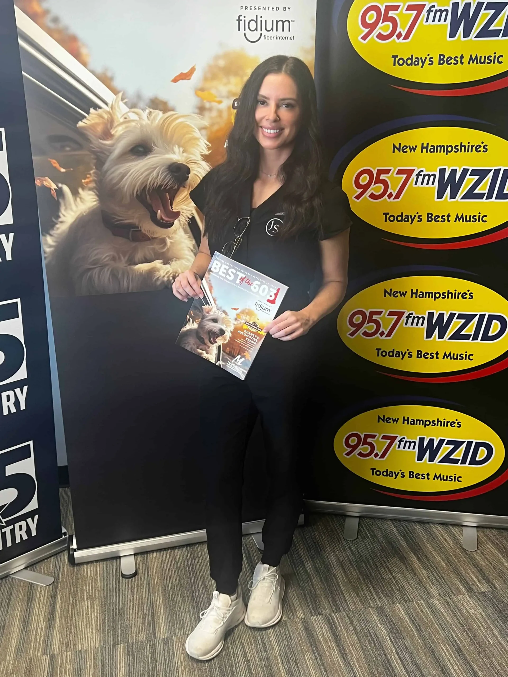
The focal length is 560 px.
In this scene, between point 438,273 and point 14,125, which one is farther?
point 438,273

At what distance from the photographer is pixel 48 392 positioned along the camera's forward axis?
181cm

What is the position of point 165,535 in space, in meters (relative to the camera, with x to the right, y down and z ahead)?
(-0.32, 0.71, 2.00)

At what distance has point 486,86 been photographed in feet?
5.07

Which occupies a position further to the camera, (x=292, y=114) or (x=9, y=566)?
(x=9, y=566)

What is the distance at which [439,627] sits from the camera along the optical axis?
68.2 inches

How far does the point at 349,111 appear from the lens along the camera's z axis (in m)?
1.58

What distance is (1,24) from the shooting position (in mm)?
1366

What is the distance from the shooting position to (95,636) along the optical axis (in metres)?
1.69

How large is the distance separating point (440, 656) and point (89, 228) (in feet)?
5.21

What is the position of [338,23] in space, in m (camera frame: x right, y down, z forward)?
(0.23, -0.85, 1.51)

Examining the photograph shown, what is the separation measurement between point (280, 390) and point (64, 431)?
727mm

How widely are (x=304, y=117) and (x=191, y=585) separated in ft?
4.94

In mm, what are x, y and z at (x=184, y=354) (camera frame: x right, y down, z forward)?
(-216, 49, 1742)

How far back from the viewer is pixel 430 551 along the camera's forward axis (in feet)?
6.65

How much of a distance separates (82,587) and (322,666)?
0.81m

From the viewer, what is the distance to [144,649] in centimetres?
165

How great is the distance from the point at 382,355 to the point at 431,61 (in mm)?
884

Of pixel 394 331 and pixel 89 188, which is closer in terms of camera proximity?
pixel 89 188

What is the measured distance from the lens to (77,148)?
4.82 feet

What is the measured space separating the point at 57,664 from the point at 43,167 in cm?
139
